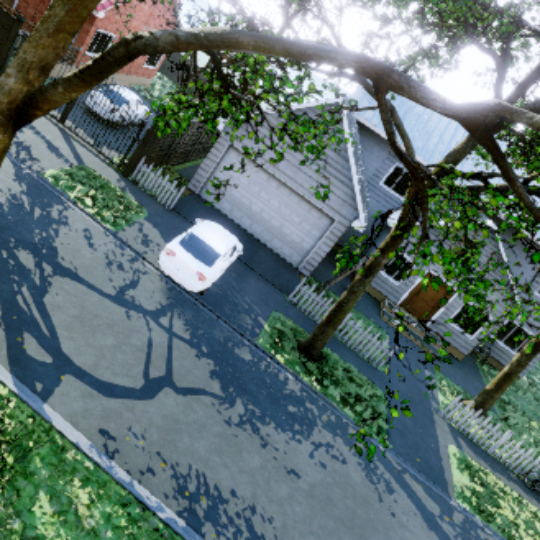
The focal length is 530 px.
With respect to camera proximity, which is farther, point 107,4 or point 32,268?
point 107,4

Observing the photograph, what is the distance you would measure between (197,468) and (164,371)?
2.41 m

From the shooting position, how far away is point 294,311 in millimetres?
19049

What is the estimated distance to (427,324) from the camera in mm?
25786

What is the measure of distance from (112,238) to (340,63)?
37.7ft

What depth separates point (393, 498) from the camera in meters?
13.8

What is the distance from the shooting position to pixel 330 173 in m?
19.7

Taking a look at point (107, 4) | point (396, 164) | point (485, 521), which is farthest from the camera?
point (396, 164)

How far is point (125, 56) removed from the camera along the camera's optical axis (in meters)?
5.30

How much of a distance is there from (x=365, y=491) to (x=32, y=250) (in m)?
9.82

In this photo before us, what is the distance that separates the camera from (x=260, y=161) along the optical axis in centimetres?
2003

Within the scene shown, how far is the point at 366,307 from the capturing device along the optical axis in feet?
78.9

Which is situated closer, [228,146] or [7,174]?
[7,174]

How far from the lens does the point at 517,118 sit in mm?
5067

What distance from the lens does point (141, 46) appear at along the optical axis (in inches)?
206

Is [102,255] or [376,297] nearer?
[102,255]

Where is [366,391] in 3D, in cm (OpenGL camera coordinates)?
(293, -373, -1746)

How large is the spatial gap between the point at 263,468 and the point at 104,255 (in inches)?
271

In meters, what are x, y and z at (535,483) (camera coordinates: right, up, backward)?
(8.61, -6.92, -19.31)

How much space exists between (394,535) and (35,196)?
12.5 m

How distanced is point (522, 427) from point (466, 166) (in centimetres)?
1211

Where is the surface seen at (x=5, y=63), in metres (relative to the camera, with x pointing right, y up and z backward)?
(-10.39, 8.15, -18.91)

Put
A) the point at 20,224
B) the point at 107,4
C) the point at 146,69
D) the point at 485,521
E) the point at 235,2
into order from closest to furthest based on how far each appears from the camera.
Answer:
the point at 235,2
the point at 20,224
the point at 485,521
the point at 107,4
the point at 146,69
